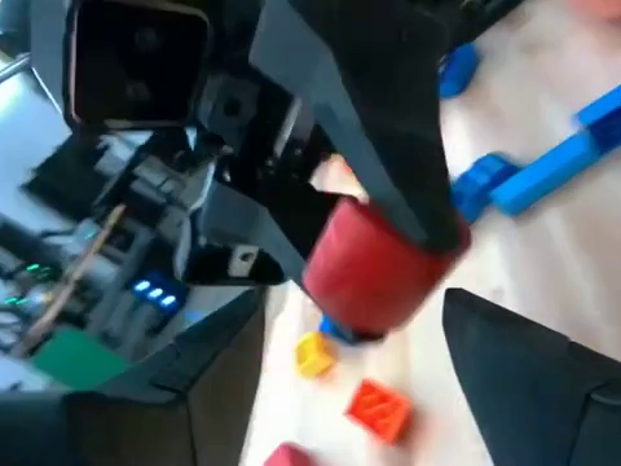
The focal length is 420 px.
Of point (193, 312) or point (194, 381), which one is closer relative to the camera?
point (194, 381)

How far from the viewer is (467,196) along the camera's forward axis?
35.9cm

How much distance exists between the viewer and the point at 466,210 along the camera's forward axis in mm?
359

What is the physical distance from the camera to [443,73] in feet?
1.728

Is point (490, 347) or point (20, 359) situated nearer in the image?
point (490, 347)

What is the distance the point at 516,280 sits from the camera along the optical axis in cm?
29.8

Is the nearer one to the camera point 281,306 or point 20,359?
point 281,306

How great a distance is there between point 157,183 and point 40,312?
1540mm

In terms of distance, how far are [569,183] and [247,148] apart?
0.872 feet

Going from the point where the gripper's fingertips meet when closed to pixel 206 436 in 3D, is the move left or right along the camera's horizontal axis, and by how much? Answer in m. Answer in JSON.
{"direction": "left", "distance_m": 0.028}

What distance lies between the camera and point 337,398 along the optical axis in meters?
0.364

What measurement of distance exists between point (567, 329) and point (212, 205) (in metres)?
0.226

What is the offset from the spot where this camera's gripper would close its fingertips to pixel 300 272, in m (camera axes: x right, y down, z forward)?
(-0.014, -0.008, 0.022)

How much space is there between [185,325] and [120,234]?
104.4 cm

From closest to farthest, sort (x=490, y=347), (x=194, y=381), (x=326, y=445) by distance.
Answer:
1. (x=194, y=381)
2. (x=490, y=347)
3. (x=326, y=445)

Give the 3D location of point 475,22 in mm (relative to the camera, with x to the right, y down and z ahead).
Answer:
(220, -280, 554)

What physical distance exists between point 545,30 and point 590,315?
13.70 inches

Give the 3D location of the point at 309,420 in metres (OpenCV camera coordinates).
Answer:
(0.000, 0.168, 0.374)

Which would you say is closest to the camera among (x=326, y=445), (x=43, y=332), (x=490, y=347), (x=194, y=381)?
(x=194, y=381)

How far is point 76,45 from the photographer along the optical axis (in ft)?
0.421

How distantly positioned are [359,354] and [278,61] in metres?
0.309

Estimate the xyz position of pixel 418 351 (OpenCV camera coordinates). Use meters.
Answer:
(0.085, 0.093, 0.327)

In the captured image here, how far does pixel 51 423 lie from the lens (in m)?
0.036

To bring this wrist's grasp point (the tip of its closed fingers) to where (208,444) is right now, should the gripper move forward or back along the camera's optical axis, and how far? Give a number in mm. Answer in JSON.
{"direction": "back", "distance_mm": 42}

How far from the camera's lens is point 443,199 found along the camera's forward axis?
3.87 inches

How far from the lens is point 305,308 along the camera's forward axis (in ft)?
1.597

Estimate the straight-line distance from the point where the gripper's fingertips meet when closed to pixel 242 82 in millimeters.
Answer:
92
